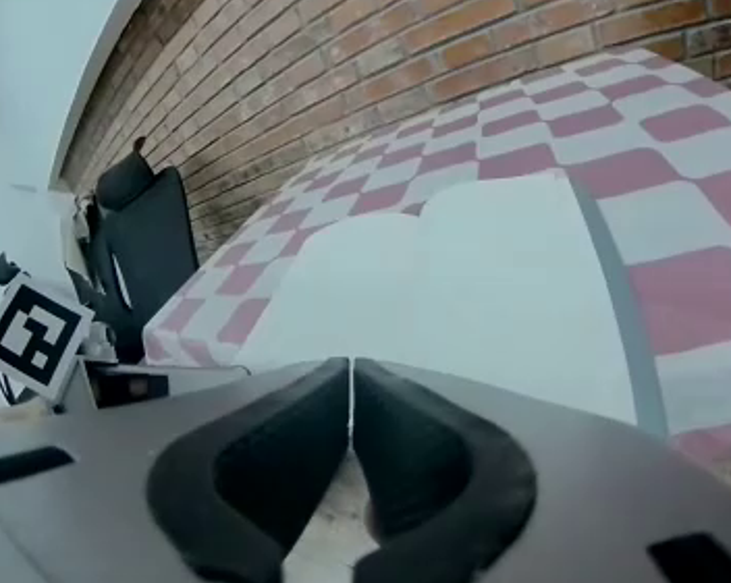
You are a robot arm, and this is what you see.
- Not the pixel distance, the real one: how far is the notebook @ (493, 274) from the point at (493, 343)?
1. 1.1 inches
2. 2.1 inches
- 2
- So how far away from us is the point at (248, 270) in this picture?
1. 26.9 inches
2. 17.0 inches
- 2
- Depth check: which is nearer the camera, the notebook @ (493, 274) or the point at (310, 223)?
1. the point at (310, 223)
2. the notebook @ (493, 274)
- 2
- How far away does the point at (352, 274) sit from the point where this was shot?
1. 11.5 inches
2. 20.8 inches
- 1
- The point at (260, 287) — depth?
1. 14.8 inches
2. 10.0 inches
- 1
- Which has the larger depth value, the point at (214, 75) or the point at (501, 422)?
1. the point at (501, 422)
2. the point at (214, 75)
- 2
